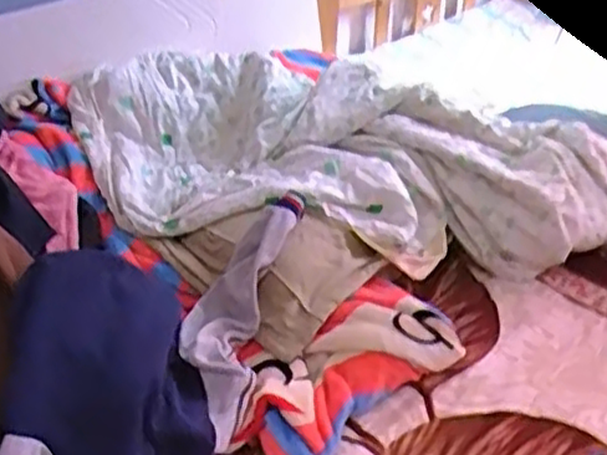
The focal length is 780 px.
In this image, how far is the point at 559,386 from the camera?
3.992ft

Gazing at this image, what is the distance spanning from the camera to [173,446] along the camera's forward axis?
1045mm

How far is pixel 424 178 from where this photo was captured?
4.690ft

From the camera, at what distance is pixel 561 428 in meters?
1.152

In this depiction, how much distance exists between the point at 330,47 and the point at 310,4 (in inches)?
6.02

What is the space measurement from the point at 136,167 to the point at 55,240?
304 mm

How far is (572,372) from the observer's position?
1243mm

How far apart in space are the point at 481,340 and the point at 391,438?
257 mm

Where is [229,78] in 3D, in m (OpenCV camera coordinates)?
(-0.168, -0.337, 1.762)

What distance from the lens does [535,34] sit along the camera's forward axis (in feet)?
8.348

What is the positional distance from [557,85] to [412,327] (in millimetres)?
1351

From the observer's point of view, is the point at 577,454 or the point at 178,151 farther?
the point at 178,151

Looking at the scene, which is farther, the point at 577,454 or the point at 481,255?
the point at 481,255

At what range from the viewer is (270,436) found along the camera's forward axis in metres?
1.103

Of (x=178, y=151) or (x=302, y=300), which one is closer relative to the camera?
(x=302, y=300)

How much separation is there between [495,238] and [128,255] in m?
0.647

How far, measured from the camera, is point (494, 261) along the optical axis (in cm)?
140.8

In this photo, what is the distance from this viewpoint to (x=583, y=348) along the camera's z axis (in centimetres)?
128.9

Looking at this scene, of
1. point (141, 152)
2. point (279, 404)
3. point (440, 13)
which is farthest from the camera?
point (440, 13)

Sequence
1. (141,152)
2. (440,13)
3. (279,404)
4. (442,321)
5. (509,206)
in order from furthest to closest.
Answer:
1. (440,13)
2. (141,152)
3. (509,206)
4. (442,321)
5. (279,404)

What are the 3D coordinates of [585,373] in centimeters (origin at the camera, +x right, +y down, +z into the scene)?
(44.0, 22.9, 124.2)

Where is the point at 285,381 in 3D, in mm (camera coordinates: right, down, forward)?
(-26, 224, 1140)

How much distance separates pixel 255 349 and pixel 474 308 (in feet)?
1.273
